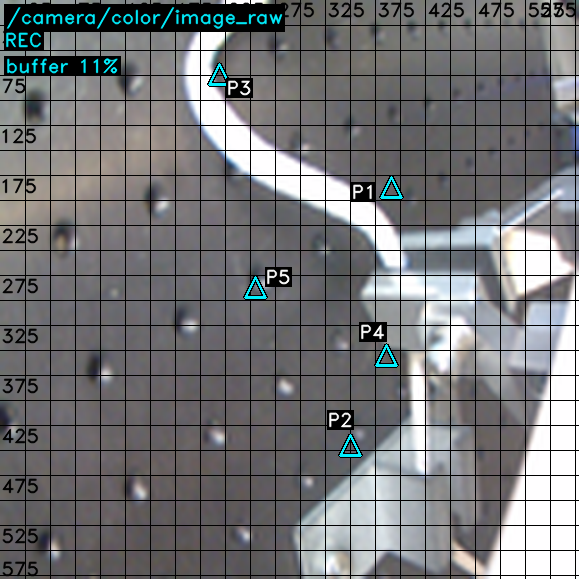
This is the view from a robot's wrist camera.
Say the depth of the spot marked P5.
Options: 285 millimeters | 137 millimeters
137 millimeters

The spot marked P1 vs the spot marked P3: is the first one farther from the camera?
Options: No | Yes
Yes

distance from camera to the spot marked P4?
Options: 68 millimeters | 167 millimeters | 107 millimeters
167 millimeters

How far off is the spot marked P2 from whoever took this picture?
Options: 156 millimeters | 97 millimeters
156 millimeters

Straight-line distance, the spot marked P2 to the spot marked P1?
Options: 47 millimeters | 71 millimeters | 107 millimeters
71 millimeters

